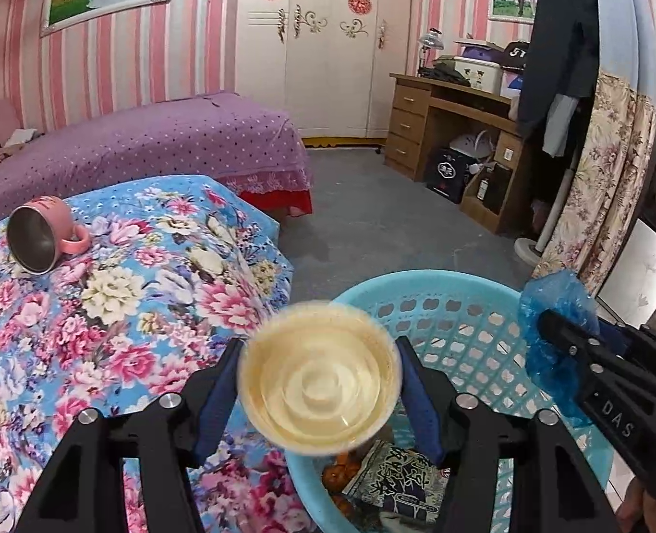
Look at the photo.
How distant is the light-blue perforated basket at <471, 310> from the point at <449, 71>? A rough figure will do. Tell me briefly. Somewhere around 2003 mm.
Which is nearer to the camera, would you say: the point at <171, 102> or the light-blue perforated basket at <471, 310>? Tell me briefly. The nearer one is the light-blue perforated basket at <471, 310>.
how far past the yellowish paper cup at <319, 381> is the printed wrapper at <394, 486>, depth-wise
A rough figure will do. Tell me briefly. By about 137 mm.
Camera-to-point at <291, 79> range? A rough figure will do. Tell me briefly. Looks like 1994 mm.
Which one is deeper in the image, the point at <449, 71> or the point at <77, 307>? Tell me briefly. Looks like the point at <449, 71>.
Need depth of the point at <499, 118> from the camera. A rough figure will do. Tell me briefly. About 1193 mm.
